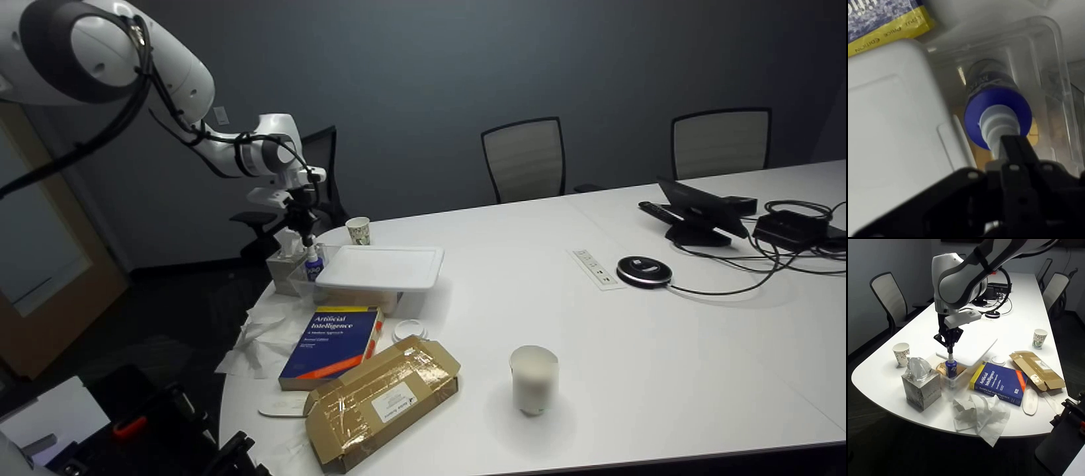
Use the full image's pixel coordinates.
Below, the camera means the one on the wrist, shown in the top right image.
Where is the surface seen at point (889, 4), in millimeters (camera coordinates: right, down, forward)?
(-74, -109, 281)

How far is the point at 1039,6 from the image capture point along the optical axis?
331 mm

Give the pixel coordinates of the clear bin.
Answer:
(1063, 77)

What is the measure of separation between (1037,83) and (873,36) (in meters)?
0.178

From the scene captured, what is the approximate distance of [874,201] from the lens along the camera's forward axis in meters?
0.254

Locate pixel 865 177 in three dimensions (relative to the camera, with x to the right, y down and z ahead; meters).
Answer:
(-0.086, 0.050, 0.247)

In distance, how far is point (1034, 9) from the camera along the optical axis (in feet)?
1.093

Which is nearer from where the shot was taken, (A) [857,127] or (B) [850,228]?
(A) [857,127]

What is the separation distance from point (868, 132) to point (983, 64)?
147 mm

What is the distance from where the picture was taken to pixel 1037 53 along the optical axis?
314mm

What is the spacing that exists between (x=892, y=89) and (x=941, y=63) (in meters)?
0.127

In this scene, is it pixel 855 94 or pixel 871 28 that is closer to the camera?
pixel 855 94

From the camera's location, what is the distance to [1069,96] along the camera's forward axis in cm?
25.6

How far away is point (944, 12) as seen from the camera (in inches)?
12.93

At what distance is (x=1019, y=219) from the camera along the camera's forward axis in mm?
89

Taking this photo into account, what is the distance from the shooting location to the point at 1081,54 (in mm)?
353

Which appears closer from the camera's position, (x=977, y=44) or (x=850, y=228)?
(x=850, y=228)

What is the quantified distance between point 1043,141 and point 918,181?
0.502 ft
